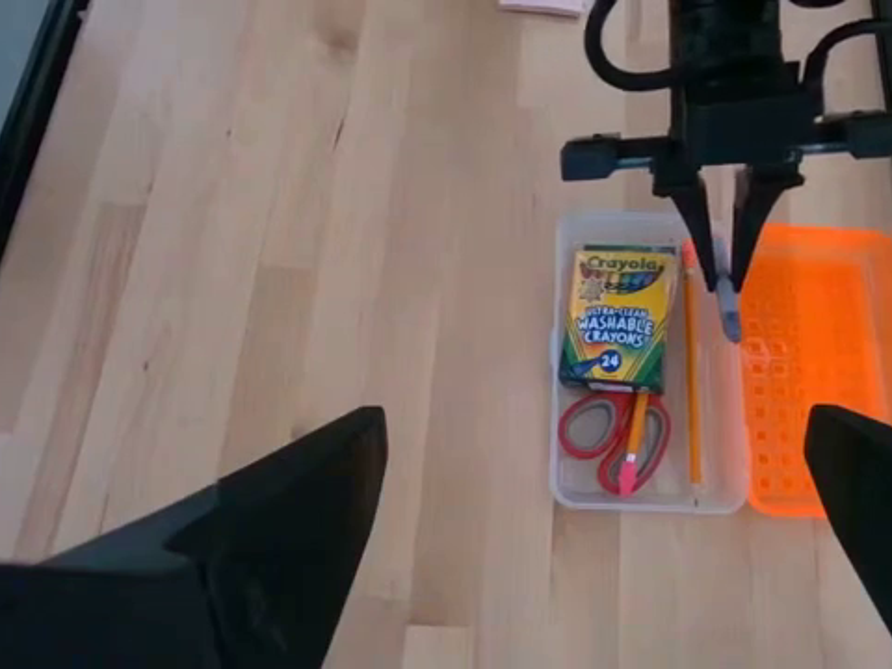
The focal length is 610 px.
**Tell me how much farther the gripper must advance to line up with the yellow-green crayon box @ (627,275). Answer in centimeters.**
About 32.5 centimetres.

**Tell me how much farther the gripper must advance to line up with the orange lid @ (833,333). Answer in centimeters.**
About 35.0 centimetres.

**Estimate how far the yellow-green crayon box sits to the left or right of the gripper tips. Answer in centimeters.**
5.9 centimetres to the right.

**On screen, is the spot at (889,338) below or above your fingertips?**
Above.

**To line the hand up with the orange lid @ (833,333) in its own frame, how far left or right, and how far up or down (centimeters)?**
23.0 centimetres to the right and 11.1 centimetres down.

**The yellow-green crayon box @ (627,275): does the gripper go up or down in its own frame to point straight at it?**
Down.

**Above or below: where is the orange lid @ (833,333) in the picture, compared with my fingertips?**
Above.

